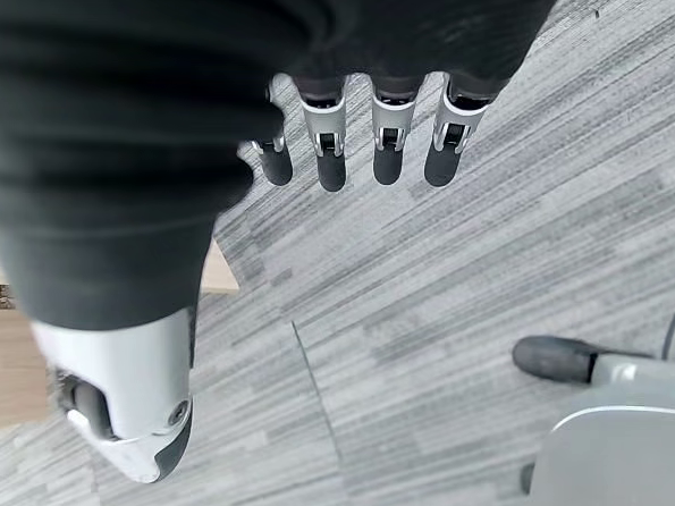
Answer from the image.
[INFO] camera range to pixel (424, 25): 6.8cm.
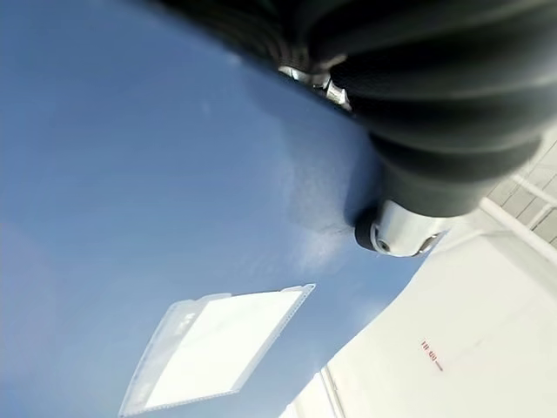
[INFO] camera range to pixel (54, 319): 9.6cm.
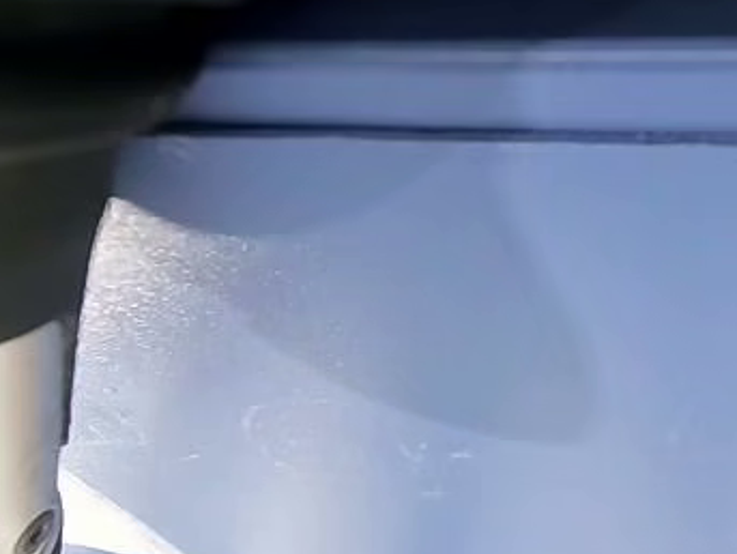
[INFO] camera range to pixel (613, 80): 6.1cm.
